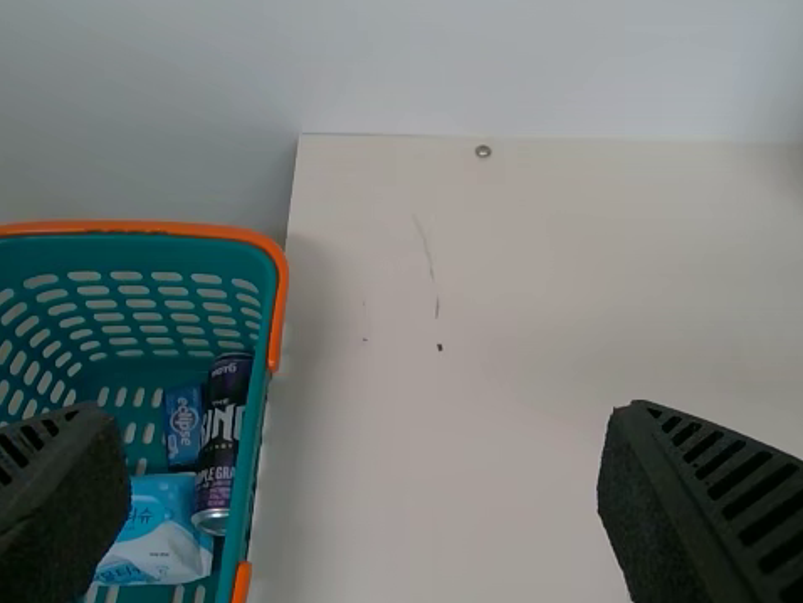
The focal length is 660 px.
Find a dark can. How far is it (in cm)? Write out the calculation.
Location: (229, 373)
Endpoints: (205, 531), (232, 354)
Span in the image = √((232 - 205)² + (531 - 354)²) = 179 px
True span ≈ 15.7 cm
Depth = focal length × true span / span in the image = 660 × 15.7 / 179 = 57.9 cm
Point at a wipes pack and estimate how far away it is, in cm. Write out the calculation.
Location: (158, 550)
Endpoints: (153, 476), (153, 583)
Span in the image = 583 - 476 = 107 px
True span ≈ 8.7 cm
Depth = focal length × true span / span in the image = 660 × 8.7 / 107 = 53.7 cm
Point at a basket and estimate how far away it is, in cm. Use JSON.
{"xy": [19, 321], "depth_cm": 53.9}
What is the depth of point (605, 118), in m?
0.59
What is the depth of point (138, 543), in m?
0.52
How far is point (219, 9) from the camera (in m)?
0.49
